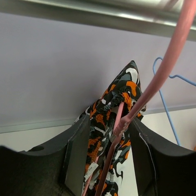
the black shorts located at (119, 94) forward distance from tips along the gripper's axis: 0.038 m
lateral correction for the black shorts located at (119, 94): Right
